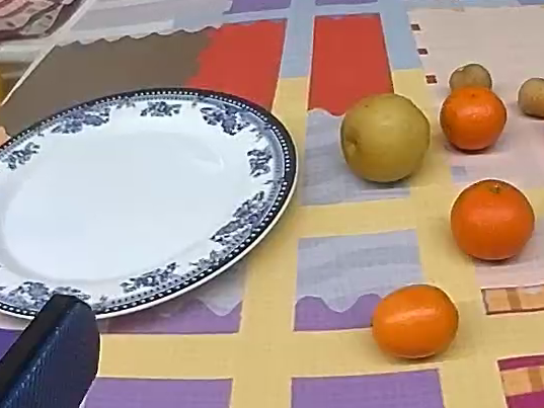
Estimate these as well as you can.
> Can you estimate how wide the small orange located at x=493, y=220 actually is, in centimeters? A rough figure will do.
Looks like 4 cm.
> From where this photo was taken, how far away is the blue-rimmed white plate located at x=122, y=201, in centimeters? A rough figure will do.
Somewhere near 34 cm.
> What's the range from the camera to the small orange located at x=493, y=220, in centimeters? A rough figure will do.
Estimated at 28 cm.
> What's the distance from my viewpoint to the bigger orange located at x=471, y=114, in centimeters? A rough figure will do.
Around 35 cm.
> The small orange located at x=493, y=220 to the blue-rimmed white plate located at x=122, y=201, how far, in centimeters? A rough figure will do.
I'd say 21 cm.
